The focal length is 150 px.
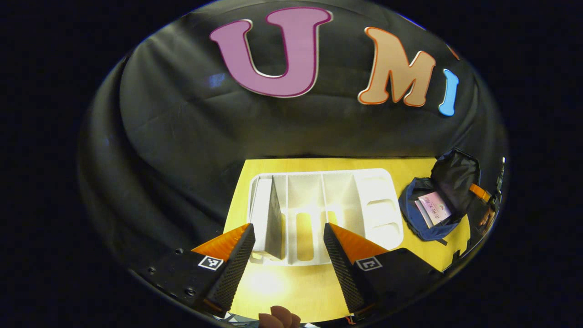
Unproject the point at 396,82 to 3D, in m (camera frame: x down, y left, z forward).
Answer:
(-0.277, -0.301, 0.269)

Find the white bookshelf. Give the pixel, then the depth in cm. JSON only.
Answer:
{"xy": [378, 205], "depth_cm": 28.0}

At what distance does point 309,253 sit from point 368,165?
0.472 m

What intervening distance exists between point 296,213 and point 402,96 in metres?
0.550

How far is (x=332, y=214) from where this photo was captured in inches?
16.96

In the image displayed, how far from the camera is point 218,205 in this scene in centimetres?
63.7

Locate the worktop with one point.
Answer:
(291,282)

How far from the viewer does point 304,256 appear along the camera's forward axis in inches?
13.08

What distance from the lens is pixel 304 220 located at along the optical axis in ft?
1.370

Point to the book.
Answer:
[272,216]

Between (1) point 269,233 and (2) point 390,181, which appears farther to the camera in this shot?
(2) point 390,181

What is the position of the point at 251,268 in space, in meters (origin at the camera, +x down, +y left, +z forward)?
(0.323, 0.115, 0.305)

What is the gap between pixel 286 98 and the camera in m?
0.351

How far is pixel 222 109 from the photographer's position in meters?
0.356

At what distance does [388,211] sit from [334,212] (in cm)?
19.2

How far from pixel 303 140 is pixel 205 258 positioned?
48.2cm

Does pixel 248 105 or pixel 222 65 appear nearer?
pixel 222 65

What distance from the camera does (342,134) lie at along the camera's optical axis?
0.475 metres

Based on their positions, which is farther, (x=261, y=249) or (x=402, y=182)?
(x=402, y=182)

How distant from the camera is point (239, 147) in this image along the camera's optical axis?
50.5cm
